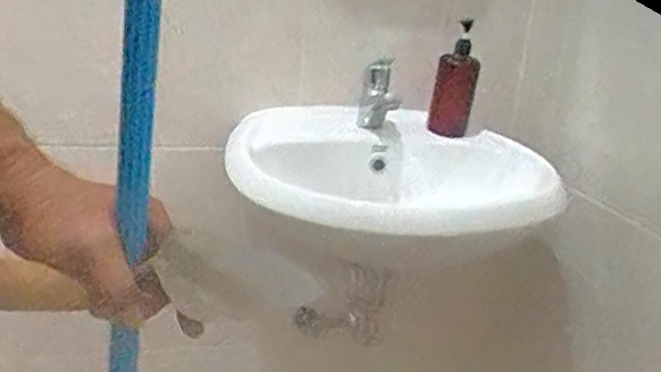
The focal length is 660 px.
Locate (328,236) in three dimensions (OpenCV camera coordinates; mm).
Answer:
(-3, 90, 1175)

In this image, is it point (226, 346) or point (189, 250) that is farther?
point (226, 346)

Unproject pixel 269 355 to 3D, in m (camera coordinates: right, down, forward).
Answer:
(-0.118, 0.330, 1.275)

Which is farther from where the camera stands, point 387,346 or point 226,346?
point 226,346

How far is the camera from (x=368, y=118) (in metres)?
1.10

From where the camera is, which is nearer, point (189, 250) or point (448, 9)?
point (189, 250)

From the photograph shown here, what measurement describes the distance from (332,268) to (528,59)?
0.52 m

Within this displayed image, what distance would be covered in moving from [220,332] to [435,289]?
21.33 inches

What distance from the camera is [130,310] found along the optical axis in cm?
43.6

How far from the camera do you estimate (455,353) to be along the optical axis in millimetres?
970

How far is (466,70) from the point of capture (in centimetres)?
111.8

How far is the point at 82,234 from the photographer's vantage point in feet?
1.44

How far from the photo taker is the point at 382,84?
1.09 metres

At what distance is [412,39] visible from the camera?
1.17m

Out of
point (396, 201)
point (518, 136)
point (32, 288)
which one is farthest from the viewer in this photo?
point (518, 136)

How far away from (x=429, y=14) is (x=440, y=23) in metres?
0.03

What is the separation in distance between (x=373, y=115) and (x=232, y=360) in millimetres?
573

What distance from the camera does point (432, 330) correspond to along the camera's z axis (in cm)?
100.4

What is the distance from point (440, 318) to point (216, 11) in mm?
730

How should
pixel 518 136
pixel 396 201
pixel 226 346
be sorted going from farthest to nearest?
1. pixel 226 346
2. pixel 518 136
3. pixel 396 201

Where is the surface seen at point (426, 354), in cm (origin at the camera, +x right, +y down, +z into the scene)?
(15.2, 26.6, 103.7)

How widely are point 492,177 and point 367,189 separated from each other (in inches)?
8.18

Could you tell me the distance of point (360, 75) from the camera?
1.12m
